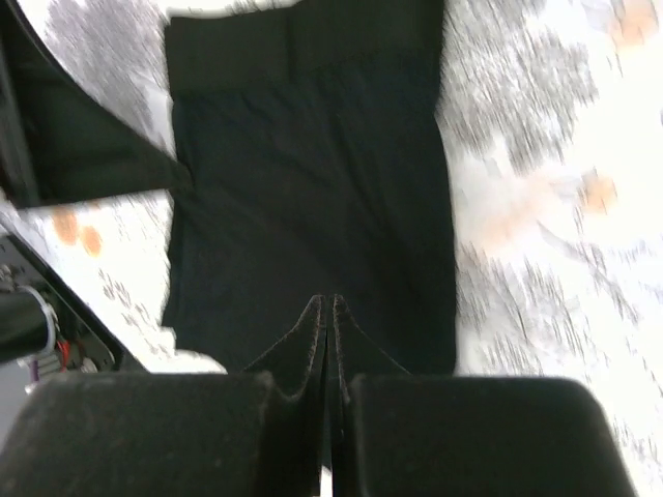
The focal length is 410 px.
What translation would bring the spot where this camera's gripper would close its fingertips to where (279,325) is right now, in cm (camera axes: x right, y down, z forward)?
(-2.9, 2.3, 8.7)

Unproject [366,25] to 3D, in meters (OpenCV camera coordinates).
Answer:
(0.015, -0.096, 0.171)

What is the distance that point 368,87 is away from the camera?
0.598 ft

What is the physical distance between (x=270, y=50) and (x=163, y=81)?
0.326ft

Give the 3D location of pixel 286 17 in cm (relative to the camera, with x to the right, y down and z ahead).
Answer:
(-2.2, -11.4, 19.5)

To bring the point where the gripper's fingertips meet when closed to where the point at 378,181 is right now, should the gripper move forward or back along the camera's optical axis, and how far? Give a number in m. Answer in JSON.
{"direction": "forward", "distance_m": 0.042}

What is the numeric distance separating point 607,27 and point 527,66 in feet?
0.089

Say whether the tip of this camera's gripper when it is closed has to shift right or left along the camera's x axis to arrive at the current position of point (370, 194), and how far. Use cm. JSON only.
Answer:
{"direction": "right", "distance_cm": 2.0}

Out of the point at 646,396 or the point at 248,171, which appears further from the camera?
the point at 248,171

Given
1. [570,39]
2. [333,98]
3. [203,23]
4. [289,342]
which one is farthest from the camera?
[203,23]

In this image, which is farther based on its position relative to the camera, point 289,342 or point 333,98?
point 333,98

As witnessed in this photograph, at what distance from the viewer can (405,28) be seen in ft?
0.539

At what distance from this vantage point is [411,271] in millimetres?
193

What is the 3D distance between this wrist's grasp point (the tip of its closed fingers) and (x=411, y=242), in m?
0.062

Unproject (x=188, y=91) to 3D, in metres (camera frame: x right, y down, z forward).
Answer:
(-0.080, -0.090, 0.224)

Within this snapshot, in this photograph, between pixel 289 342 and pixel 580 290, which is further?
pixel 580 290

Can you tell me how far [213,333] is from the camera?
0.264 m

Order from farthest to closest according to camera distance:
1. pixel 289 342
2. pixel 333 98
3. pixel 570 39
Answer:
pixel 333 98 > pixel 570 39 > pixel 289 342

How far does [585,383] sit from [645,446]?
3.1cm

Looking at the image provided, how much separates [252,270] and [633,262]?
18.2 centimetres

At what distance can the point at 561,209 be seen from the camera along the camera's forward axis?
0.529 ft

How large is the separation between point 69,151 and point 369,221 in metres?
0.149

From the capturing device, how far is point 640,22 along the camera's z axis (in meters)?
0.139

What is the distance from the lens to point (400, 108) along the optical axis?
0.180 meters

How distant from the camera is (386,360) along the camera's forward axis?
88 mm

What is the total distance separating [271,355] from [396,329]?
120mm

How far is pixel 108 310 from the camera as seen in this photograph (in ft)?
1.116
